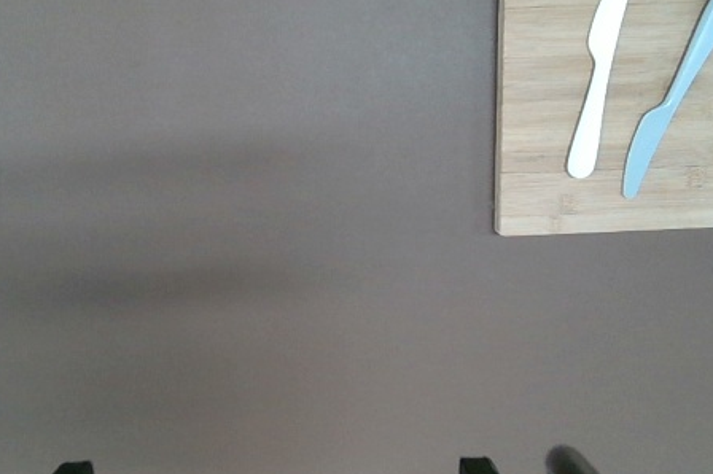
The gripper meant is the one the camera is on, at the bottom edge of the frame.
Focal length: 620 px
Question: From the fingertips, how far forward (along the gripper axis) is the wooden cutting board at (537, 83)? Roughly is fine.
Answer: about 35 cm

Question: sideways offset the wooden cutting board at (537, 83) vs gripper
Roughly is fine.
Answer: 19 cm right

